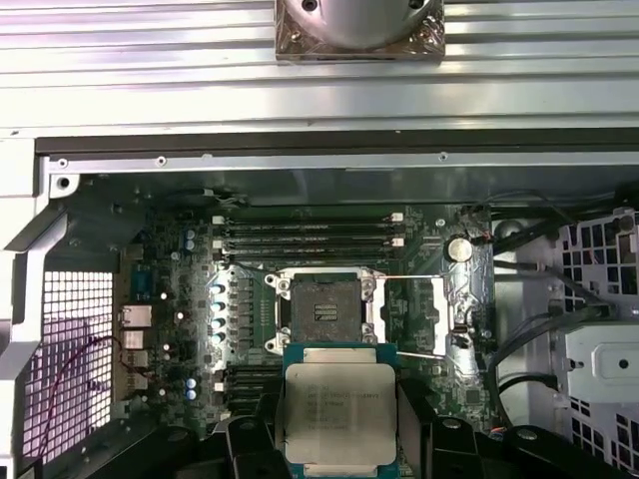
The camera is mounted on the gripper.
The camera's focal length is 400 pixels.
[INFO] camera range to the cpu cover at 414,315: 13.1 inches
[INFO] the point at 287,326 camera range: 13.0 inches
[INFO] 3D distance between the cpu cover at 414,315 and the point at 361,457: 7.7 inches
[INFO] the point at 361,457 distance from viewpoint: 6.0 inches
[INFO] the point at 233,461 or the point at 103,373 in front: The point at 233,461
[INFO] farther from camera (the point at 555,451 vs the point at 303,465): The point at 303,465
